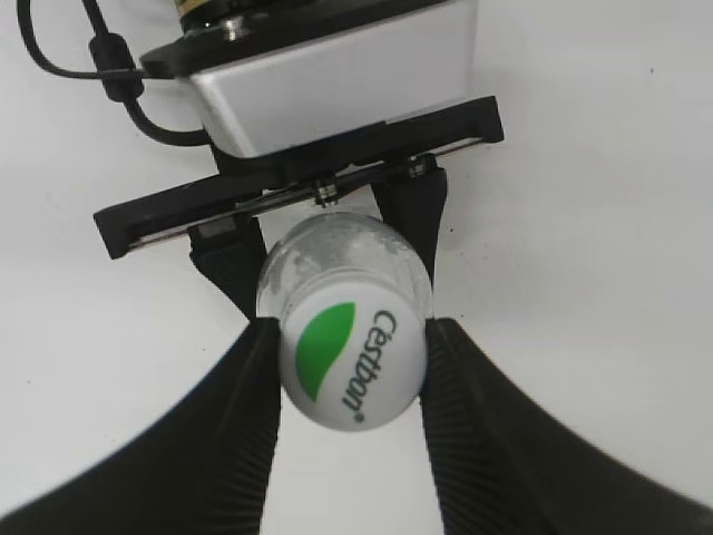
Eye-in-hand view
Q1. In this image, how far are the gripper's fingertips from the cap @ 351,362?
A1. around 0.3 inches

